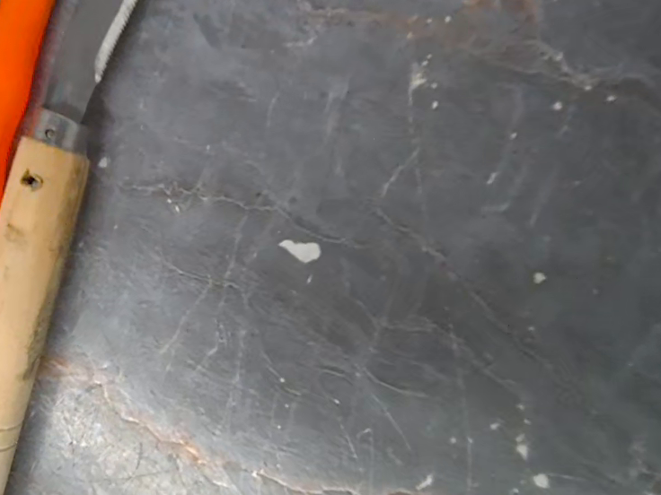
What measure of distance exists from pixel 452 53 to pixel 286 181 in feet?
0.179

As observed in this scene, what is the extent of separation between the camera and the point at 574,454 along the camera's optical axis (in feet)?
0.595

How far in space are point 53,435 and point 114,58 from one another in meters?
0.110

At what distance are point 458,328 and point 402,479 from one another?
4.3cm

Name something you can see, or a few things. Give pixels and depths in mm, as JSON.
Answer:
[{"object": "outermost wooden handle", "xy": [2, 343], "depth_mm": 151}]

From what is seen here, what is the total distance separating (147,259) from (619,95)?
5.26 inches

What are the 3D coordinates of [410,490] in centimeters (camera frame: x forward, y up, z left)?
(17.9, -6.5, -2.1)

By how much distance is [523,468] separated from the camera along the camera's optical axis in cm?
18.0

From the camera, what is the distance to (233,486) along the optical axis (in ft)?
0.577

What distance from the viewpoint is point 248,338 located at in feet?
0.578

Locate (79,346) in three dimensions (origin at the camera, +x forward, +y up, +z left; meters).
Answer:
(0.173, -0.029, 0.078)

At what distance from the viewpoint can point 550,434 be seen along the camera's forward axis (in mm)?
181

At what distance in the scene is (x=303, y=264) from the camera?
0.177 metres

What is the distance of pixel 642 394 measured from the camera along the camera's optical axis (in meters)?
0.182

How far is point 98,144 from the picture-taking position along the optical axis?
0.174m
